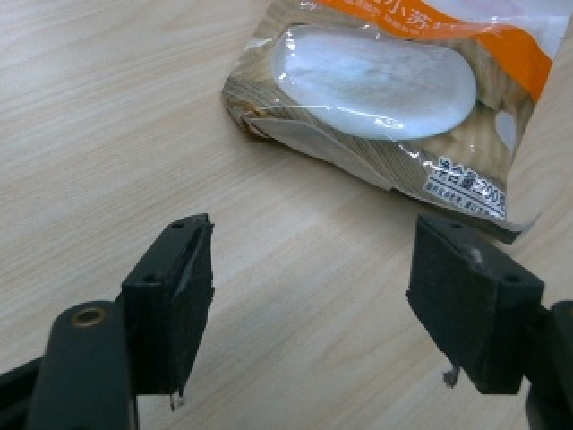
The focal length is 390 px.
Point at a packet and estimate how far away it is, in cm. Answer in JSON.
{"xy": [393, 85], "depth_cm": 15.7}
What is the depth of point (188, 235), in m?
0.08
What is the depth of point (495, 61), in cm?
18.1
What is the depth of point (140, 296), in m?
0.07
